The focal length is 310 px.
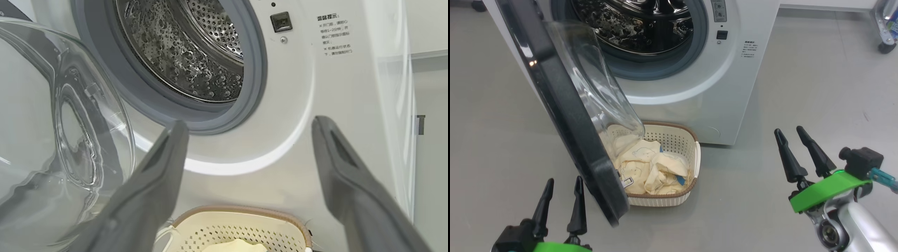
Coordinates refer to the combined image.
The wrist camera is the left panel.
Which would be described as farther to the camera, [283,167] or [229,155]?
[229,155]

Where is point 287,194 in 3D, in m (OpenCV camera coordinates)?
(0.100, 0.108, 0.512)

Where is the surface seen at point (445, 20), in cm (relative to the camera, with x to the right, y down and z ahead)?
(58.4, -27.5, 75.8)

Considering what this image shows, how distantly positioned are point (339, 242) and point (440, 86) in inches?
22.78

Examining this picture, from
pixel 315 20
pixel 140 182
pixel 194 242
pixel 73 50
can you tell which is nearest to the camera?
pixel 140 182

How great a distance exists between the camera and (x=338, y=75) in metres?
0.328

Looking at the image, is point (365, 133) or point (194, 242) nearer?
point (365, 133)

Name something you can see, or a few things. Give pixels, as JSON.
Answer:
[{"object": "steel drum", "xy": [183, 37]}]

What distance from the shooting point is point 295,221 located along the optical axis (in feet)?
1.698

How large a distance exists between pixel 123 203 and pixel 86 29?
1.628ft

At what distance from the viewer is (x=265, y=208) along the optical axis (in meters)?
0.572

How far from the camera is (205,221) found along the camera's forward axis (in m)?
0.642

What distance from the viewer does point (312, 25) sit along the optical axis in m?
0.306

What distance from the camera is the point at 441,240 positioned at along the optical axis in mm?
529

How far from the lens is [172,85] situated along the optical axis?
1.908 feet

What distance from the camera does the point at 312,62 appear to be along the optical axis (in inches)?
13.20

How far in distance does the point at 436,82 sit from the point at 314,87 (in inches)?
27.33
